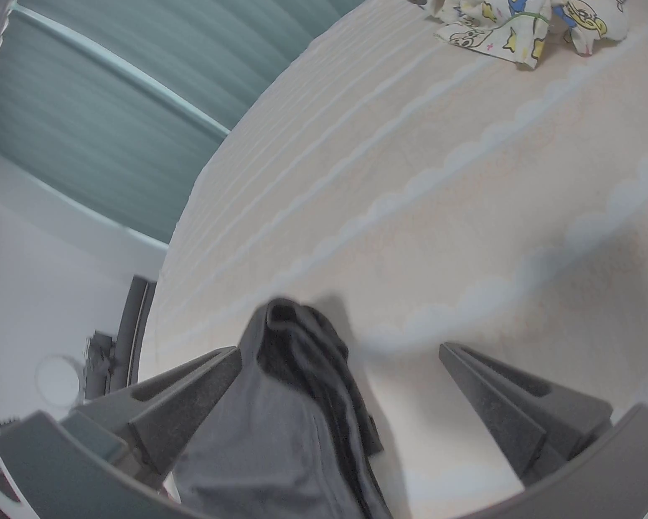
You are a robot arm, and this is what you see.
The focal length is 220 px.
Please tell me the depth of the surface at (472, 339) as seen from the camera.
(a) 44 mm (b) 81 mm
(b) 81 mm
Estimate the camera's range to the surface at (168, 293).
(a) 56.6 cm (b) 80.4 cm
(a) 56.6 cm
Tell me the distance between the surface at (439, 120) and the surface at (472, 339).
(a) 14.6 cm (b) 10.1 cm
(a) 14.6 cm
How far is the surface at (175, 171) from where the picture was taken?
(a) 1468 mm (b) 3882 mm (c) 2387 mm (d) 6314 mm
(a) 1468 mm
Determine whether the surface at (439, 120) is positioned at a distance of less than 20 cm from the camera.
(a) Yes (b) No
(a) Yes
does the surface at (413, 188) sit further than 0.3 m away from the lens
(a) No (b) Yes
(a) No
